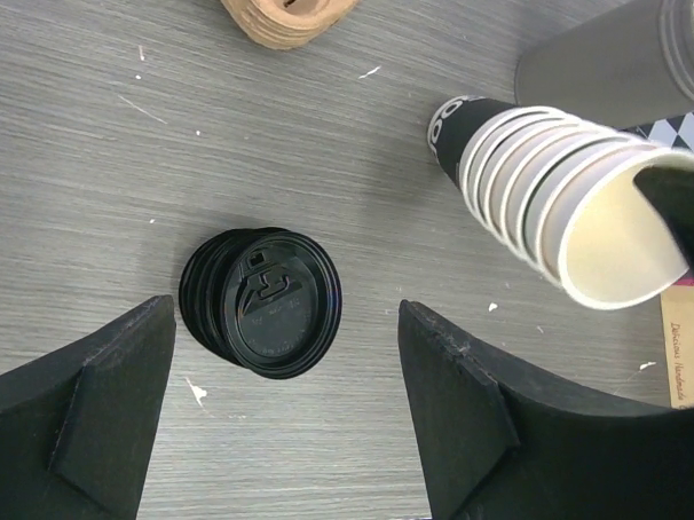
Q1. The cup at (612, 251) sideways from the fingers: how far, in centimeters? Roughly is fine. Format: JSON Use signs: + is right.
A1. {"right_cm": 19}

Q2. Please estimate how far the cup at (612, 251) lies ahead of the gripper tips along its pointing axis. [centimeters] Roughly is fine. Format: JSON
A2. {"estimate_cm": 10}

